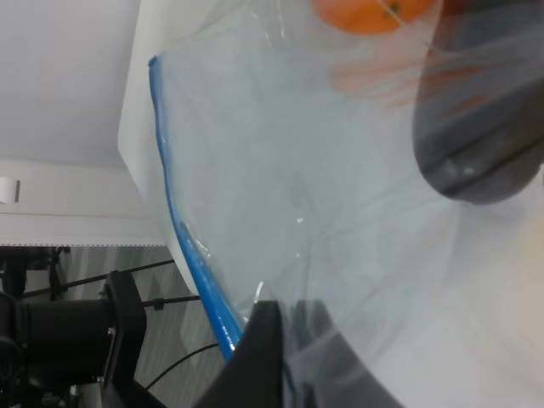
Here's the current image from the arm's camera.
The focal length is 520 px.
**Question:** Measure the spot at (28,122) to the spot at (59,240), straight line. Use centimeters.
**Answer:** About 75.8 cm, straight-line.

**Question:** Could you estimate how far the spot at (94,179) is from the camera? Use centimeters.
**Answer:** The depth is 158.5 cm.

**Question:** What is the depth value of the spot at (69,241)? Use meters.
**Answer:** Its depth is about 1.682 m.

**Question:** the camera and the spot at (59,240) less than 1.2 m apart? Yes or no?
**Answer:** no

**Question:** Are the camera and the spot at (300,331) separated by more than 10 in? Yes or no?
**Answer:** no

